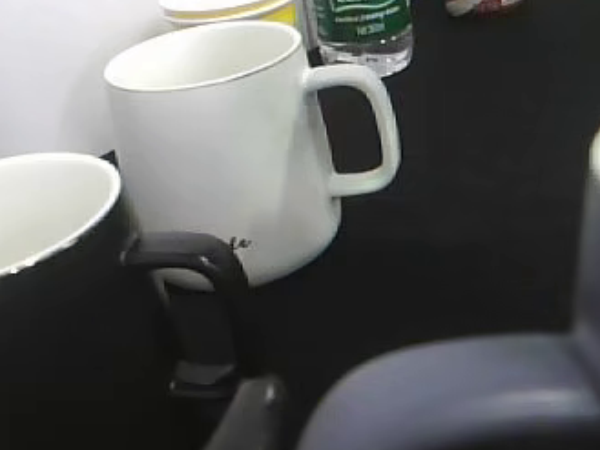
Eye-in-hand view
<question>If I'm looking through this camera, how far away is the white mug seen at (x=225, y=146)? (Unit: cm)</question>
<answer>32.7</answer>
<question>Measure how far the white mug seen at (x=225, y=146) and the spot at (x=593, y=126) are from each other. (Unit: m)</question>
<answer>0.188</answer>
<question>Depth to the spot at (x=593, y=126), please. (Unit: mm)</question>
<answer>418</answer>
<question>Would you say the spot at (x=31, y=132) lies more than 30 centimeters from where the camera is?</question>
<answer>yes</answer>
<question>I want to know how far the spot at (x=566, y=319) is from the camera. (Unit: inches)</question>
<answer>11.6</answer>
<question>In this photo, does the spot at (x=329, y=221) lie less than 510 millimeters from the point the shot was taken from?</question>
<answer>yes</answer>
